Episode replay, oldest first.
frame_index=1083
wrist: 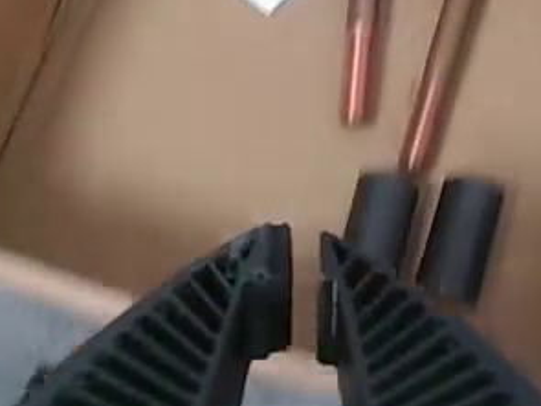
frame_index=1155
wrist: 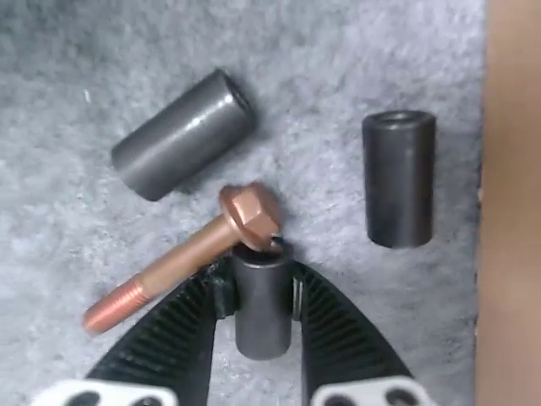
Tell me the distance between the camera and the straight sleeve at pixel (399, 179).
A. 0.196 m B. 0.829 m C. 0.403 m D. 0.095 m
D. 0.095 m
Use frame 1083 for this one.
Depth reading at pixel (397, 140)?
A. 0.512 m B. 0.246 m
B. 0.246 m
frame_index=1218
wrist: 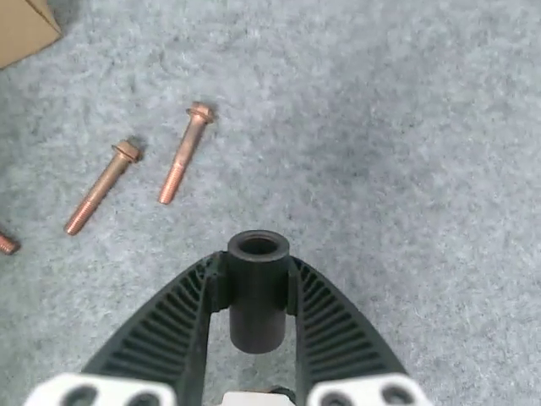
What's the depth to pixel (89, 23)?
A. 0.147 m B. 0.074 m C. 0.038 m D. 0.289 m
D. 0.289 m
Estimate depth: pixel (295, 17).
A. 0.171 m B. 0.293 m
B. 0.293 m
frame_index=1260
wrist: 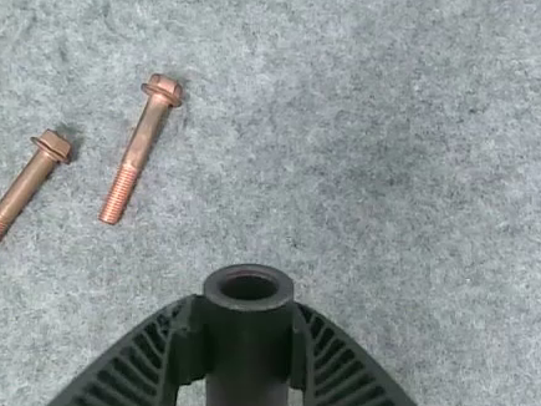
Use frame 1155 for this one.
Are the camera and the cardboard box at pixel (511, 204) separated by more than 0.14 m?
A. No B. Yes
A. No
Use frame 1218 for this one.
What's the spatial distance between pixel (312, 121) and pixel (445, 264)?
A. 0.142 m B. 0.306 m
A. 0.142 m
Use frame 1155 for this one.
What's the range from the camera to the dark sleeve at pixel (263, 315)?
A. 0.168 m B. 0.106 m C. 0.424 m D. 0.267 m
B. 0.106 m
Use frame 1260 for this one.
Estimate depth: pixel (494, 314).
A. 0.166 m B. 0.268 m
B. 0.268 m
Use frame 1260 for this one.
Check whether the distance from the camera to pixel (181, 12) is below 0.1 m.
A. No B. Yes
A. No
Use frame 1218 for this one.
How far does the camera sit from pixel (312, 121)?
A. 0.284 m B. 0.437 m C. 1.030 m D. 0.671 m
A. 0.284 m
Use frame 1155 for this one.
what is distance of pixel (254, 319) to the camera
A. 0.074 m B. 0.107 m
B. 0.107 m
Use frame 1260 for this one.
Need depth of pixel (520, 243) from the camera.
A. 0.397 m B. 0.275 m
B. 0.275 m
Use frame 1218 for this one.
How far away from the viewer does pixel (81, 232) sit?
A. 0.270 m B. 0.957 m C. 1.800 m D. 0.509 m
A. 0.270 m
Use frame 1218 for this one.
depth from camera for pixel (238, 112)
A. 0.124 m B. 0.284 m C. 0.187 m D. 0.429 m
B. 0.284 m
